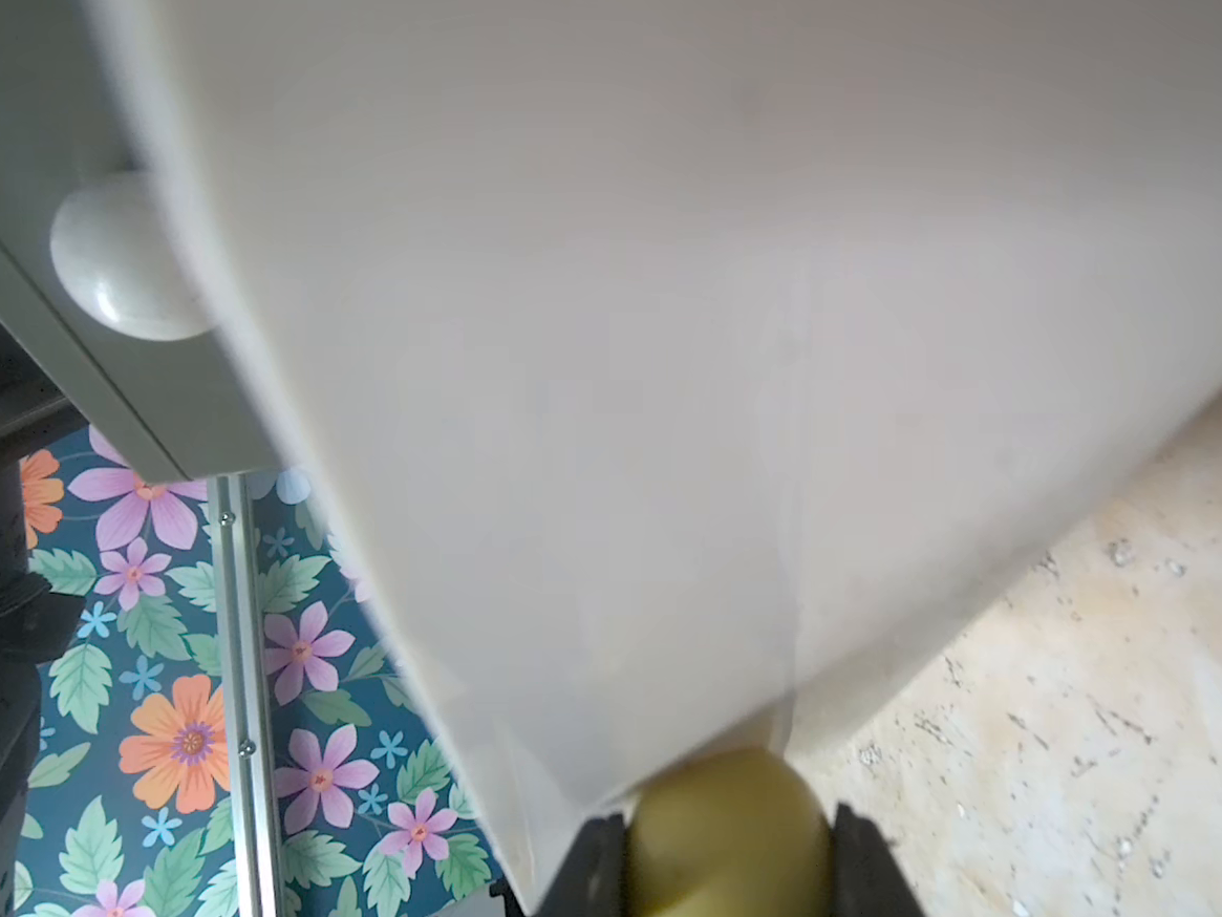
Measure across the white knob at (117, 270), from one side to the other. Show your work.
Actual size ≈ 2.2 cm
Edge pixels: (68, 293), (171, 247)
Size in the image = sqrt((171 - 68)^2 + (293 - 247)^2) = 113 px
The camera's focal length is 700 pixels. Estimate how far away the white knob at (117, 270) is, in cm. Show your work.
Distance from the camera = focal length * actual size / size in the image = 700 * 2.2 / 113 = 13.6 cm
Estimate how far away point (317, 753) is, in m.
0.769
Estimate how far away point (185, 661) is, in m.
0.743
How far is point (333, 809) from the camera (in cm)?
76.4
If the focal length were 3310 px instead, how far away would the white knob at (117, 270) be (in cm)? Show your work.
Distance from the camera = focal length * actual size / size in the image = 3310 * 2.2 / 113 = 64.4 cm
